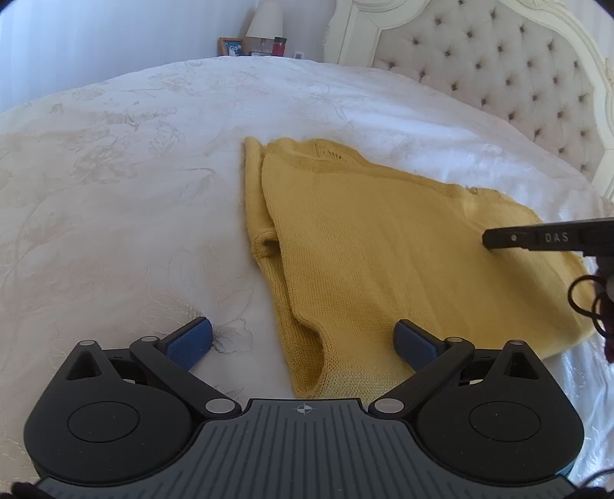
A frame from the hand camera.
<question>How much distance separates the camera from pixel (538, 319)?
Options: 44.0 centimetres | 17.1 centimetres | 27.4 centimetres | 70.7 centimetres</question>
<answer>17.1 centimetres</answer>
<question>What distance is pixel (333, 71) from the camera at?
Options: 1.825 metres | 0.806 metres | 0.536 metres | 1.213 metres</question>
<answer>0.806 metres</answer>
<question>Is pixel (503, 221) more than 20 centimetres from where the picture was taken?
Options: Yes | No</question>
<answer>Yes</answer>
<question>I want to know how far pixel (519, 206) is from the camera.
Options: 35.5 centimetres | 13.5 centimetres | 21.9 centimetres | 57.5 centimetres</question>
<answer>35.5 centimetres</answer>
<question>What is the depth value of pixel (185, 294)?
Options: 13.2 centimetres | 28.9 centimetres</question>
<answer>13.2 centimetres</answer>
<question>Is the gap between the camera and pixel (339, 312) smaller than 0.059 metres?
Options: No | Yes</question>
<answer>No</answer>
